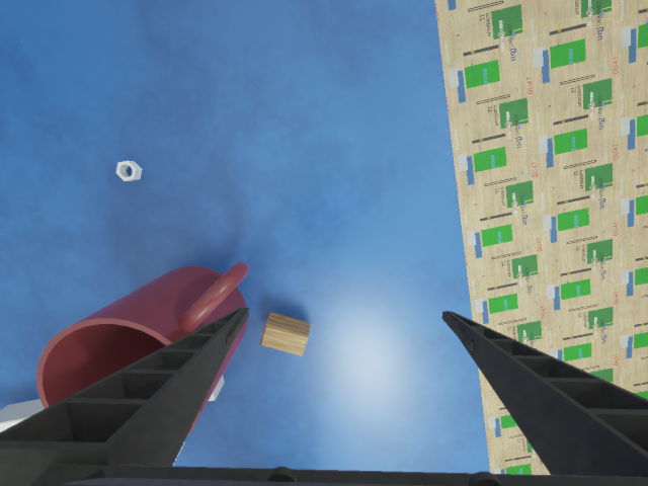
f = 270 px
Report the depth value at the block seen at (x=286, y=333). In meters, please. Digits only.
0.199

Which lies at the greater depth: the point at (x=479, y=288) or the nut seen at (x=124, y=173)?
point at (x=479, y=288)

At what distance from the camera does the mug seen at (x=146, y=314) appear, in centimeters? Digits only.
13.8

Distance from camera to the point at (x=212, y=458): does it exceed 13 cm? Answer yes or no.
Yes

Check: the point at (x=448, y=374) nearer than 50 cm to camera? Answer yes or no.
Yes

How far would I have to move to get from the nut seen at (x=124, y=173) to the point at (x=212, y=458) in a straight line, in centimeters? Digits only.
25.8

